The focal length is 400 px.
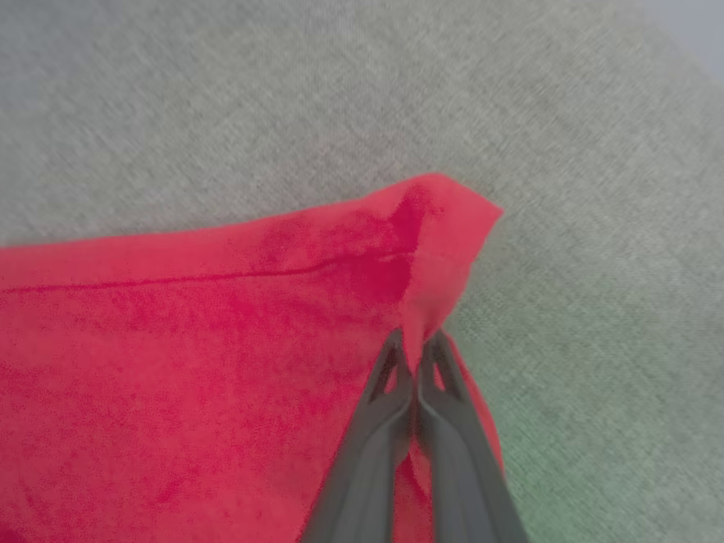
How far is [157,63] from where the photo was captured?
14.3cm

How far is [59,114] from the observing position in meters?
0.140

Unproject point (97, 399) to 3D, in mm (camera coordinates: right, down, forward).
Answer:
(-70, 34, 114)

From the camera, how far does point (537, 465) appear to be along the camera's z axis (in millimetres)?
125

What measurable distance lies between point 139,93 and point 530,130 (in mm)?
135

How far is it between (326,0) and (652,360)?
0.172m

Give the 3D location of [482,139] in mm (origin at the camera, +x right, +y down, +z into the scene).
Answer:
(42, -46, 137)

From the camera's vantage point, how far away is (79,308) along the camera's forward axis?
0.121 meters

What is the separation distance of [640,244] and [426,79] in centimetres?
9.6

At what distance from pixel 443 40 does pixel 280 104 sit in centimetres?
6.2

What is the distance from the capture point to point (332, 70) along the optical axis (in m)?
0.143

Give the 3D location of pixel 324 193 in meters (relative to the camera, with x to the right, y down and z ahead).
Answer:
(-0.012, -0.026, 0.138)

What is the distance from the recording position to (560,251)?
132mm

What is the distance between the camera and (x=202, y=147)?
141 mm

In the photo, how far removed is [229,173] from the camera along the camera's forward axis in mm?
140

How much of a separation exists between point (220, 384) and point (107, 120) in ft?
0.317

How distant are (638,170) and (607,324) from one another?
0.058 meters

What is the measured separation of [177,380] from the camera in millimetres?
114
